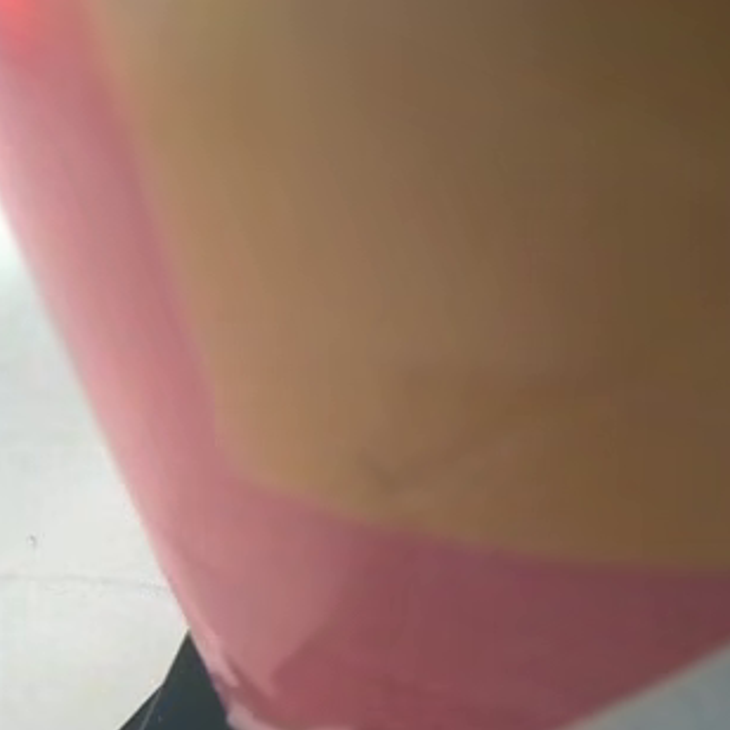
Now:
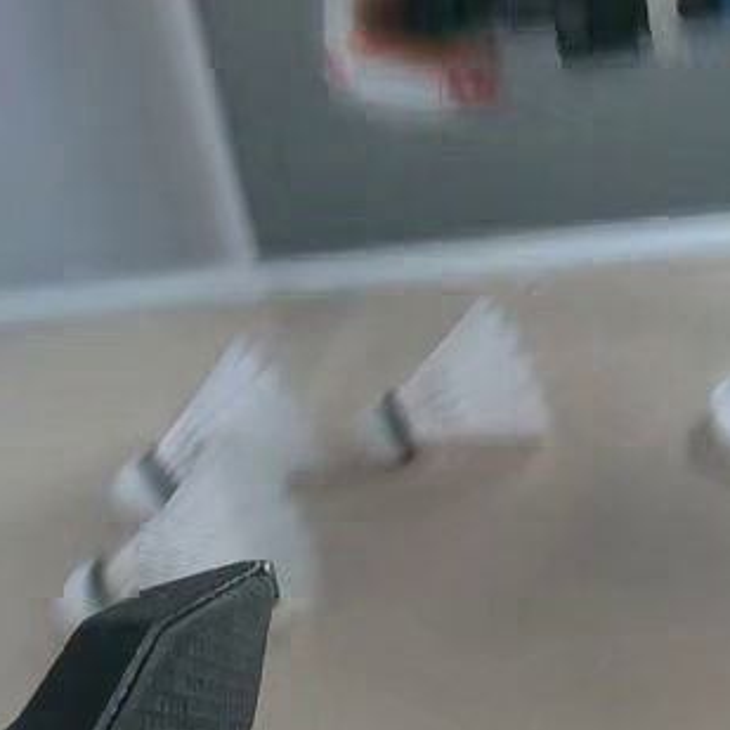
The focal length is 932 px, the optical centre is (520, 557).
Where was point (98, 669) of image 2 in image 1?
on the gripper
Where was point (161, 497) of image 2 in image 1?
out of view
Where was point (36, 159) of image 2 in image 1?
out of view
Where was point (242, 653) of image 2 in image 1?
on the gripper
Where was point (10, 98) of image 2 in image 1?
out of view
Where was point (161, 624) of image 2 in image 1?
on the gripper
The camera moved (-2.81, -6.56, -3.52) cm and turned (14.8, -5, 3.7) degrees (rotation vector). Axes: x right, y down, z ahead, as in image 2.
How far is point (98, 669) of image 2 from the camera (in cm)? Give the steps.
Same point in image 1: it moves with the camera, so can't triangulate
Depth ≈ 7.0 cm
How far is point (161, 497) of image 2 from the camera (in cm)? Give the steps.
Same point in image 1: out of view, so can't triangulate
Depth ≈ 35.2 cm
